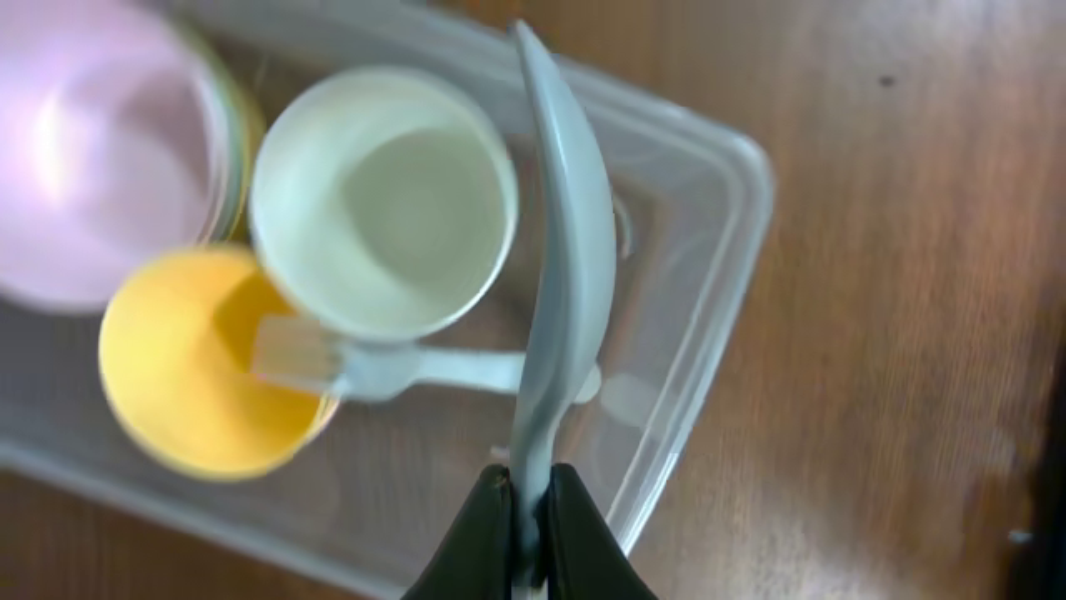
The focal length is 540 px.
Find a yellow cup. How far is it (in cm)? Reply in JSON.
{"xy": [197, 362], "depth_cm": 19.0}
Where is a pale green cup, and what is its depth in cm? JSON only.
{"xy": [382, 199], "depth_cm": 18.6}
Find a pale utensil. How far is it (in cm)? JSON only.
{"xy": [560, 250], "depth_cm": 8.7}
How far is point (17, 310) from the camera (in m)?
0.284
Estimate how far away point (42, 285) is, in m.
0.206
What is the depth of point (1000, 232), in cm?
25.6
